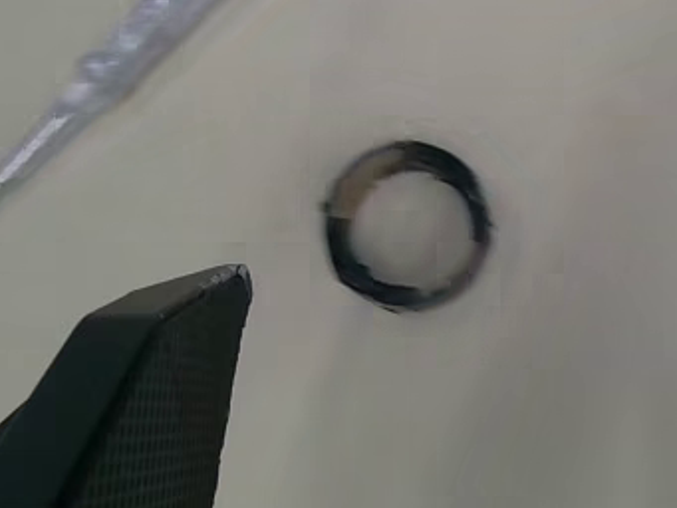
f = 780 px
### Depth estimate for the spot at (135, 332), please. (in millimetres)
Approximately 76 millimetres

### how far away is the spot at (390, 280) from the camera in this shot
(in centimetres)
Approximately 20.3 centimetres

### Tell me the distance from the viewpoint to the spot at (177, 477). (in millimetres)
Approximately 80 millimetres

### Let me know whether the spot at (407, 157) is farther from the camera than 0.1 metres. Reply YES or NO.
YES

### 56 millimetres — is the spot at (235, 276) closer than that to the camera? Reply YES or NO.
NO

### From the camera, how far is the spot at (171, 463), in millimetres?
Approximately 78 millimetres

